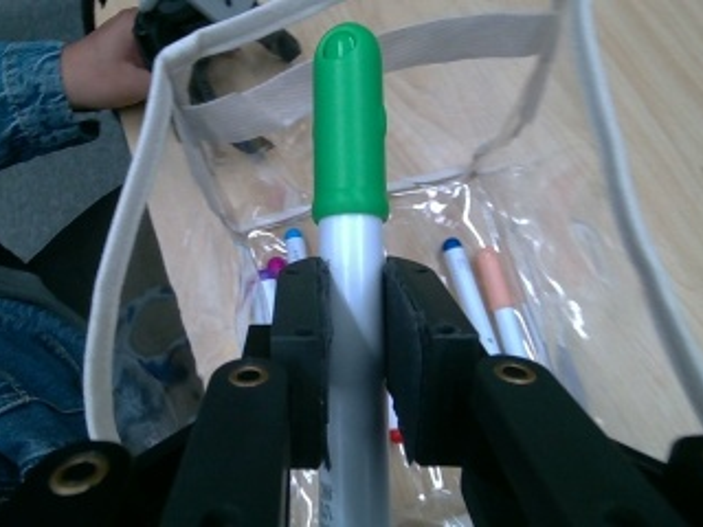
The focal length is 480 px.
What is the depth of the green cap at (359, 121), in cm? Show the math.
Physical span ≈ 1.8 cm
Edge pixels: (315, 121), (385, 121)
Span in the image = 385 − 315 = 70 px
Distance from the camera = focal length × physical span ÷ span in the image = 480 × 1.8 ÷ 70 = 12.3 cm
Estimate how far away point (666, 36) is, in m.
0.404
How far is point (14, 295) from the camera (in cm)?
42.9
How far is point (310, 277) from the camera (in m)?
0.097
